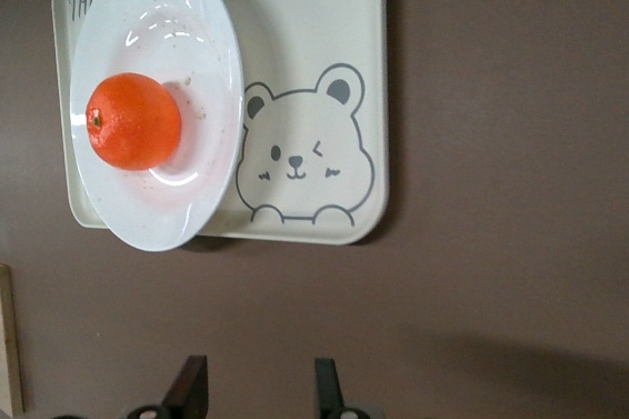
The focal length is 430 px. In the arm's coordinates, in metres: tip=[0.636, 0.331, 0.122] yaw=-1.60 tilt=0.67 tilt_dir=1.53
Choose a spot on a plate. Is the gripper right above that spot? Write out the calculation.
Plate: pixel (193, 25)
Where the gripper would land: (398, 304)
Offset right in the image ≈ -0.161 m
Offset up in the image ≈ 0.195 m
Image right, in the arm's axes = (cos(yaw), sin(yaw)) = (cos(-1.60), sin(-1.60)) = (-0.029, -1.000)
Image up, in the arm's axes = (-sin(yaw), cos(yaw)) = (1.000, -0.029)
Move = offset right × image right + offset up × image up = -0.161 × (-0.029, -1.000) + 0.195 × (1.000, -0.029) = (0.200, 0.155) m
New position = tip + move = (0.636, 0.331) + (0.200, 0.155) = (0.836, 0.486) m
Distance to move = √(0.200² + 0.155²) = 0.253 m
Lined up (within 0.02 m)? 0.253 ≥ 0.02, so no
